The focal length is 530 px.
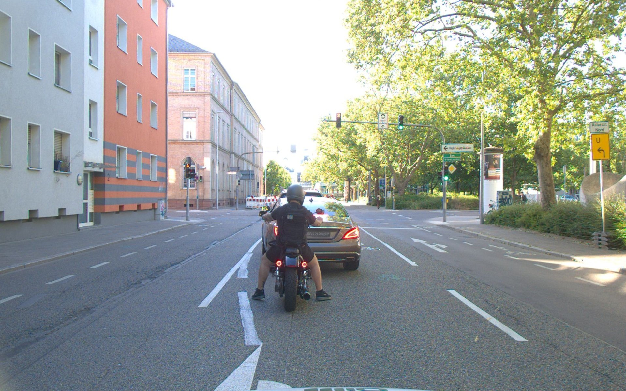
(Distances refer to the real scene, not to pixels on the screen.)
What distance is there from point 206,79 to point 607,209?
3897 centimetres

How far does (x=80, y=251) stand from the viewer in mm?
14088

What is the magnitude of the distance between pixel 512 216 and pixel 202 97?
3280cm

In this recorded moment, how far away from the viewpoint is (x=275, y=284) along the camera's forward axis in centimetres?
672

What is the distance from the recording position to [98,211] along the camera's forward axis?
71.7ft

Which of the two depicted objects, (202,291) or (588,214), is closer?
(202,291)

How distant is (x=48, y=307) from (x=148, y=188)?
68.9 ft

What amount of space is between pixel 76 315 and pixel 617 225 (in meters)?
14.3

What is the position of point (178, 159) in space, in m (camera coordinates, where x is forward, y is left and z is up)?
(48.10, 12.78, 2.82)

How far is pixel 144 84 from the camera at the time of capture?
26980 mm

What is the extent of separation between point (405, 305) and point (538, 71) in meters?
13.5

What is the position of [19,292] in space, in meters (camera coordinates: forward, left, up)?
(8.43, 4.78, -1.54)

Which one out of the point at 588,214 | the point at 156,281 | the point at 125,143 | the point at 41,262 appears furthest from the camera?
the point at 125,143

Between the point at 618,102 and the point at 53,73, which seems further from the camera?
the point at 618,102

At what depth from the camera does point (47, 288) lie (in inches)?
347

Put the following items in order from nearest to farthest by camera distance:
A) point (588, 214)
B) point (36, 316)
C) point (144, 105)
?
point (36, 316)
point (588, 214)
point (144, 105)

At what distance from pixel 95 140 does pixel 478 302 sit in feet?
57.9

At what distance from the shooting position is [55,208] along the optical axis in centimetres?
1749

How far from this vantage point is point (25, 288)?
8.82 meters

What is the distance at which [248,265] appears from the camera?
11.3m

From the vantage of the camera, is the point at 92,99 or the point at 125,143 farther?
the point at 125,143

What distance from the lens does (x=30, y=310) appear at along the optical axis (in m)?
7.23

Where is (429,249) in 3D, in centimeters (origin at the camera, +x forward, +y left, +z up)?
(1511, -321, -157)
